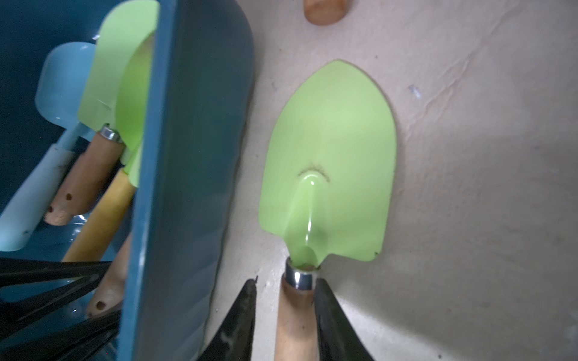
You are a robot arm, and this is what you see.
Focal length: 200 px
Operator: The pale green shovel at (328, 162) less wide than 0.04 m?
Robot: No.
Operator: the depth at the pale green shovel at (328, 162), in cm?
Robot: 10.4 cm or so.
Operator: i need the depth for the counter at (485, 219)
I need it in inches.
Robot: Estimated at 3.4 in.
